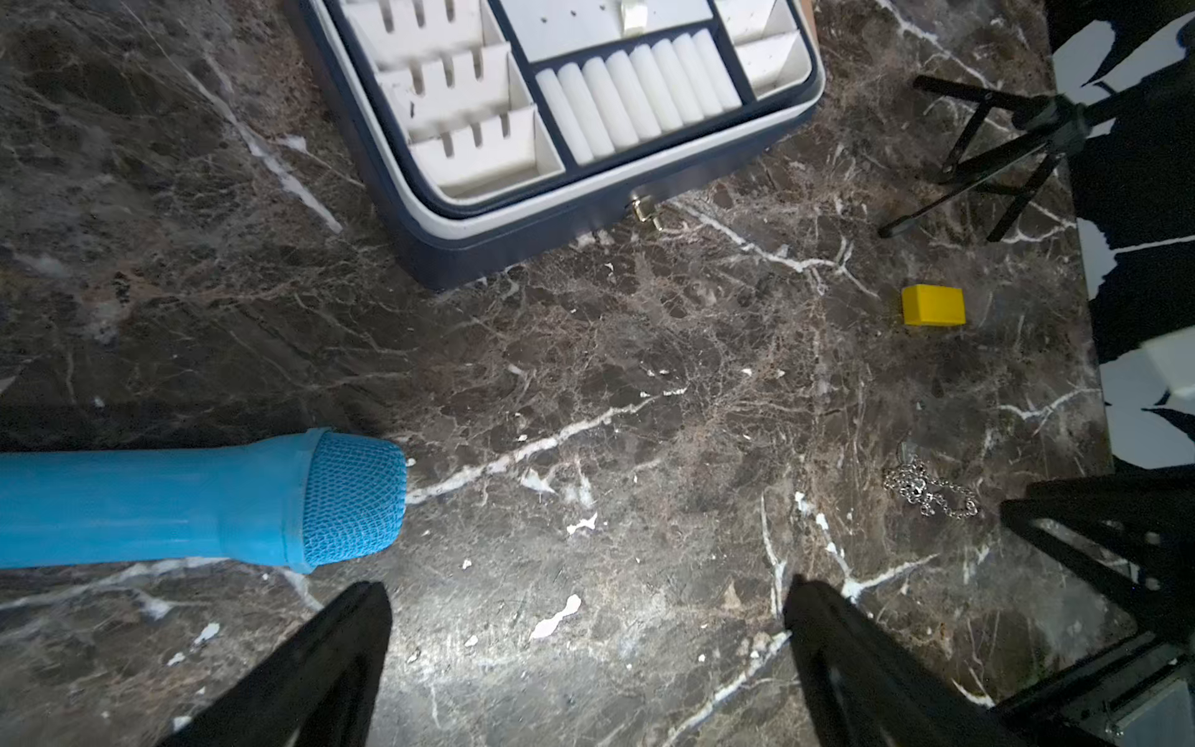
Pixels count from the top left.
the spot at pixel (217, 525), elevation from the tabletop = 4.0cm.
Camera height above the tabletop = 22.0cm.
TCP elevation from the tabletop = 12.7cm.
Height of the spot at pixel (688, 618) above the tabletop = 0.0cm.
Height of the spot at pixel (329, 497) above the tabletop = 4.7cm.
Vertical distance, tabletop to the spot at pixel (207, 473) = 3.8cm.
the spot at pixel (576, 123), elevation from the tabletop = 6.9cm.
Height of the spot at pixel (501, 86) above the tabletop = 6.3cm.
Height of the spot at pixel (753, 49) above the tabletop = 6.9cm.
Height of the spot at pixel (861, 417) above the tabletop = 0.0cm.
